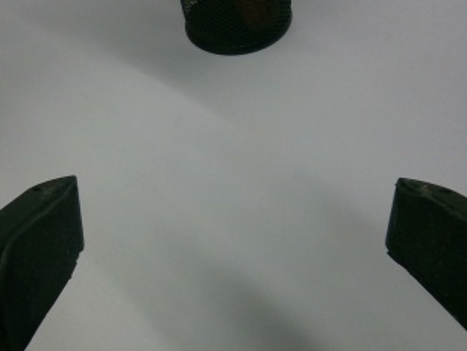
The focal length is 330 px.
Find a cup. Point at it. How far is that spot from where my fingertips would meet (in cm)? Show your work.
Where the fingertips would meet: pixel (230, 187), depth: about 11.2 cm
Cup: pixel (235, 15), depth: about 21.8 cm
Ahead = object depth - fingertip depth = 21.8 - 11.2 = 10.6 cm
Right of the fingertips: about 1.2 cm
Down from the fingertips: about -10.8 cm
Straight-line distance = sqrt(ahead^2 + right^2 + down^2) = sqrt(10.6^2 + 1.2^2 + (-10.8)^2) = 15.2 cm
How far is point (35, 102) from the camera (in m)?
0.246
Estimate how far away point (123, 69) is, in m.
0.250
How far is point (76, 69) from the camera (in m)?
0.259
